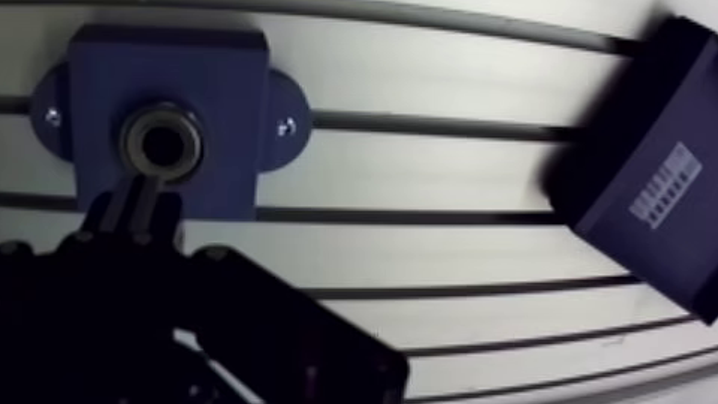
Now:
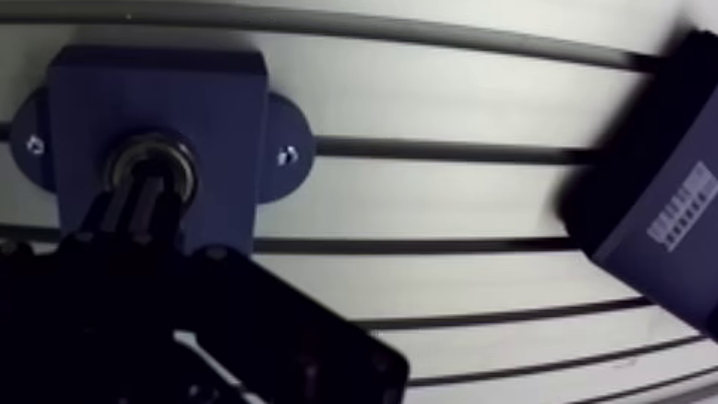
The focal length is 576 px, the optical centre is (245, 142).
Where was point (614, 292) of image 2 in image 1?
[600, 268]
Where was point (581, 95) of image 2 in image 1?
[563, 75]
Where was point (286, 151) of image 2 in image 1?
[285, 124]
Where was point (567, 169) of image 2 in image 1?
[551, 146]
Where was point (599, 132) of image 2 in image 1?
[581, 111]
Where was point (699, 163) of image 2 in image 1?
[679, 144]
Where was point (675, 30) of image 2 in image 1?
[652, 16]
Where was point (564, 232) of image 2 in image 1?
[549, 207]
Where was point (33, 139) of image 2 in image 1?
[52, 112]
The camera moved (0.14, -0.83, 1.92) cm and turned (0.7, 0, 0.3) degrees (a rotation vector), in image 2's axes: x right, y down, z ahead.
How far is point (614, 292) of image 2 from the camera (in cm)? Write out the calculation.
In image 1: (600, 268)
Lens distortion: too large to triangulate
Depth by eye ≈ 28.2 cm
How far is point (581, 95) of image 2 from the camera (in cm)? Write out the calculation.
In image 1: (563, 75)
Lens distortion: too large to triangulate
Depth by eye ≈ 22.5 cm
